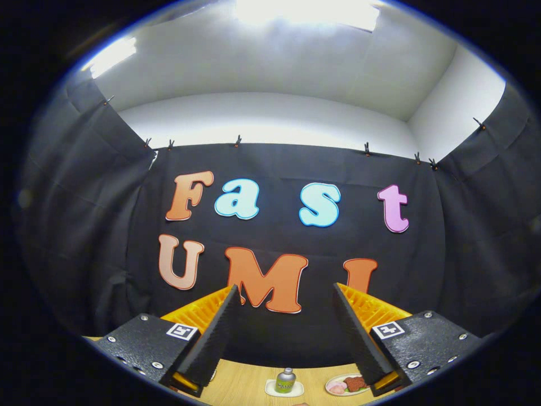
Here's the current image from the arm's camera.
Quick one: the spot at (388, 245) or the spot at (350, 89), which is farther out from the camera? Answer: the spot at (350, 89)
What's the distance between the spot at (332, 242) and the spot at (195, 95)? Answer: 115.5 inches
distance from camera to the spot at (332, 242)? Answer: 29.5 inches
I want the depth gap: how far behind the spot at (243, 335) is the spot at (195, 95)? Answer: 62.3 inches
